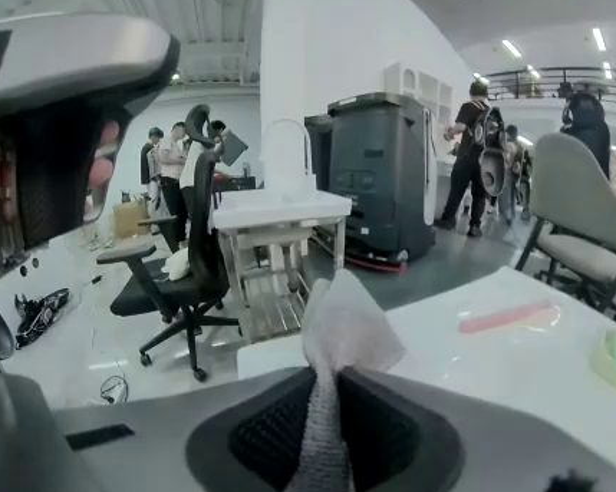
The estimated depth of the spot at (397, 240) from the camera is 1.163 meters.
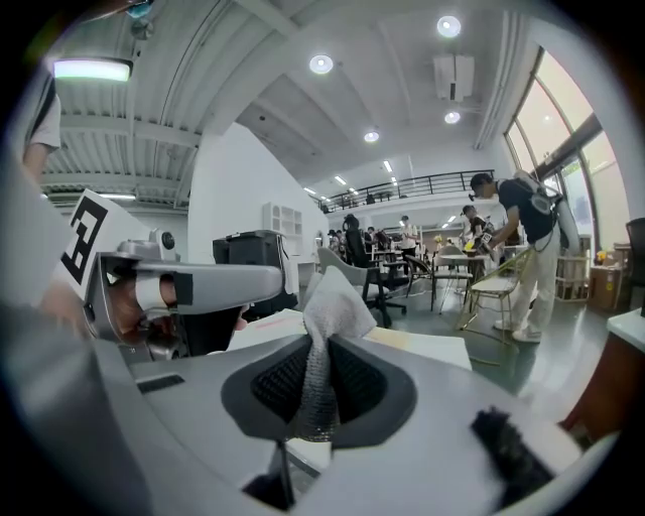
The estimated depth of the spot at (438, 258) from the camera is 1.622 meters.
